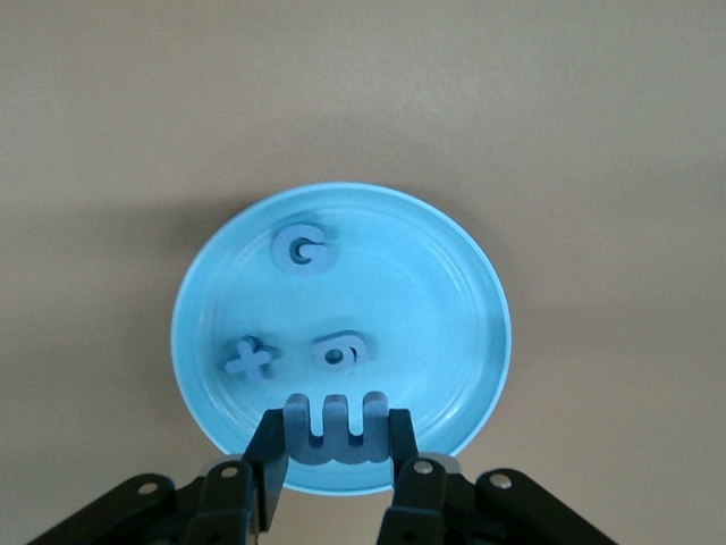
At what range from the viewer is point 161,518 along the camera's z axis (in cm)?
10.4

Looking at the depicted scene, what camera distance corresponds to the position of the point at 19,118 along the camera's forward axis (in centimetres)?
23.9

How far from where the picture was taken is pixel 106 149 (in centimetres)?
24.5

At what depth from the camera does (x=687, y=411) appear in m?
0.303

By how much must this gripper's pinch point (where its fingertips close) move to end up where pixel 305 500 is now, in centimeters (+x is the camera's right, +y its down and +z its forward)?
(-3.2, 10.1, 14.6)

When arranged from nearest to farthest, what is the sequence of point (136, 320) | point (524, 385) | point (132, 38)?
point (132, 38), point (136, 320), point (524, 385)

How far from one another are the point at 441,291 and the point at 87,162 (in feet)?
0.715

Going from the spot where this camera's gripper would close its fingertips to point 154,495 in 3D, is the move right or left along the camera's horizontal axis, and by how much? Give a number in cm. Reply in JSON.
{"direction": "left", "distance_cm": 4.0}

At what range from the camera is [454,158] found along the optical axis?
254 millimetres

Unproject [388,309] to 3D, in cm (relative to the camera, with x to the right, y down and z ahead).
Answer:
(1.4, 2.2, 27.3)

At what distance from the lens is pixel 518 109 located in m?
0.249

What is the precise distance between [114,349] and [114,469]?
0.295 ft

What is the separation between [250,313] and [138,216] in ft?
0.282

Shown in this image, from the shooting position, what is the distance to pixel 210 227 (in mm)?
259

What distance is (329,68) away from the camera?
0.786ft

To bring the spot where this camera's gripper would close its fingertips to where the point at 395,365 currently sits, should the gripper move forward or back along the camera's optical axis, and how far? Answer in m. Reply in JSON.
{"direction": "forward", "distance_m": 0.119}

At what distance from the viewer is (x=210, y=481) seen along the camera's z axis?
4.41 inches

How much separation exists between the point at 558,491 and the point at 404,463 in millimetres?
258

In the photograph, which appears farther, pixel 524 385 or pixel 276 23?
pixel 524 385

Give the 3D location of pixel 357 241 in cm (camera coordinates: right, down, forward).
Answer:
(-0.4, -1.9, 25.9)

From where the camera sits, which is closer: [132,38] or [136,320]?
[132,38]

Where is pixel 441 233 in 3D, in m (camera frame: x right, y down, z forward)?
(0.043, -0.023, 0.248)

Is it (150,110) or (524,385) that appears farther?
(524,385)

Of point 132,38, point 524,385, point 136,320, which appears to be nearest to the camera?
point 132,38

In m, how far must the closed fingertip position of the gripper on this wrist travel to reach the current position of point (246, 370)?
0.127

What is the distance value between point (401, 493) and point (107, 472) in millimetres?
280

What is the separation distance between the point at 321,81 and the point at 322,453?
0.628 feet
